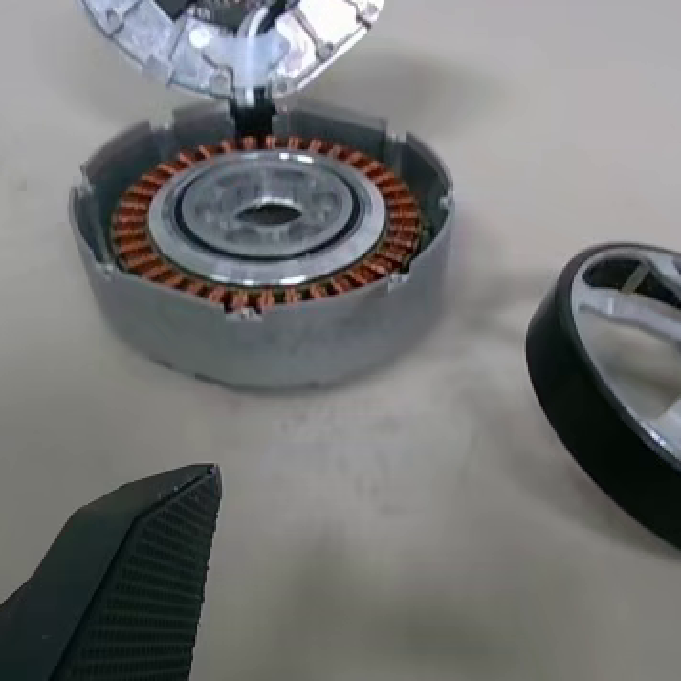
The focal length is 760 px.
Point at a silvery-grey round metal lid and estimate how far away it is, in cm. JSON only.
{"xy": [222, 21], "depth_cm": 20.6}
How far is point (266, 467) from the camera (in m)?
0.16
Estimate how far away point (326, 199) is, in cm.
19.0
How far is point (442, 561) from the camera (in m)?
0.15
